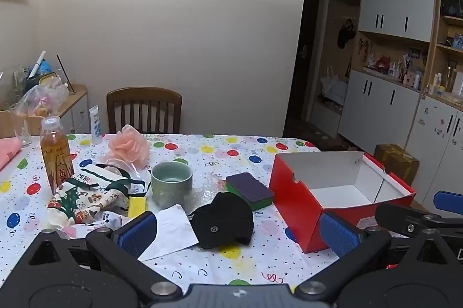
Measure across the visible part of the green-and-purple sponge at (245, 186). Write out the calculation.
Real size ≈ 11.8 cm
Endpoints: (230, 175), (269, 205)
Size in pixels = √((269 - 230)² + (205 - 175)²) = 49 px
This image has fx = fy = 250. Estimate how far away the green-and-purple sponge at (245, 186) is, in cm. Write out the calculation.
Distance = focal length × real size / size in pixels = 250 × 11.8 / 49 = 60.2 cm
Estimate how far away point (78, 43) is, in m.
1.11
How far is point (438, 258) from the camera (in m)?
0.07
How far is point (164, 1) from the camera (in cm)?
117.3
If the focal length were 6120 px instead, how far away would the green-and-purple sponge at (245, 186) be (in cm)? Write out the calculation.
Distance = focal length × real size / size in pixels = 6120 × 11.8 / 49 = 1473.8 cm
